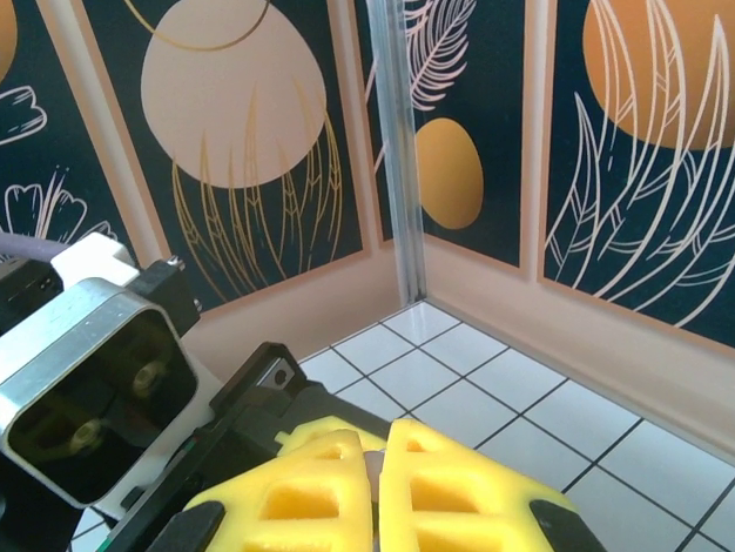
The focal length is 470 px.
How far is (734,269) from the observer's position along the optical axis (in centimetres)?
44.7

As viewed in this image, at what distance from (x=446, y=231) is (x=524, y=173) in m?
0.203

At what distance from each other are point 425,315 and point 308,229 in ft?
0.823

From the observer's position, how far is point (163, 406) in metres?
0.126

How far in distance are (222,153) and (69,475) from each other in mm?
594

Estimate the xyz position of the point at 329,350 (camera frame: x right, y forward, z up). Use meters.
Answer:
(-0.062, 0.755, -0.122)

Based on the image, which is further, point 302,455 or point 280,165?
point 280,165

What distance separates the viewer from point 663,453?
500 mm

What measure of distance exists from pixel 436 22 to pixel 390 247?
0.372 m

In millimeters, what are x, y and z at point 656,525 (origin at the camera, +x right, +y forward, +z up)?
(275, 434, -237)

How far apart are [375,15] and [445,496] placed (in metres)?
0.753

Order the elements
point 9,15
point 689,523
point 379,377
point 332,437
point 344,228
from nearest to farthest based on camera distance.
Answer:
point 332,437, point 689,523, point 9,15, point 379,377, point 344,228

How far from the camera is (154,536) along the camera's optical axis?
12.8 centimetres

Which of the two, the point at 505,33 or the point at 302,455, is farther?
the point at 505,33

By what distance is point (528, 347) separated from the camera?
0.696 meters

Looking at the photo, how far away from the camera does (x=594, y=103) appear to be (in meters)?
0.503

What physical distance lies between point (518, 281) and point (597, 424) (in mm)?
228

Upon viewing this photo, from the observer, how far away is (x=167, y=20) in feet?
1.824

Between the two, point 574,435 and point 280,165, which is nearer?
point 574,435

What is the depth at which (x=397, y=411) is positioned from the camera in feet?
2.012

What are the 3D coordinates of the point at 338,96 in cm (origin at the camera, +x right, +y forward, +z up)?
(-4.4, 71.3, 27.4)

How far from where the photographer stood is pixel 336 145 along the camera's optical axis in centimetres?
73.7

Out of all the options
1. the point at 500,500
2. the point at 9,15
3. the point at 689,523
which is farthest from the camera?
the point at 9,15
